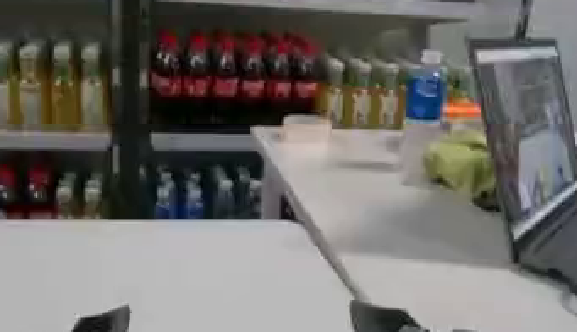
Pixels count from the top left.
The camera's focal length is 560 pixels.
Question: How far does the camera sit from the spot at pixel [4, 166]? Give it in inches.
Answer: 53.6 in.

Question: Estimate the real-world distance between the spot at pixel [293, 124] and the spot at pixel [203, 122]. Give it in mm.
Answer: 353 mm.

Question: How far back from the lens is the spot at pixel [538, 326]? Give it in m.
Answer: 0.519 m.

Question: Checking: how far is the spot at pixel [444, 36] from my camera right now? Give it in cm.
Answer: 188.4 cm.

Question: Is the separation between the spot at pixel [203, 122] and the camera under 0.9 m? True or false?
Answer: False.

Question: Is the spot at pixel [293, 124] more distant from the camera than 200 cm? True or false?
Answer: False.

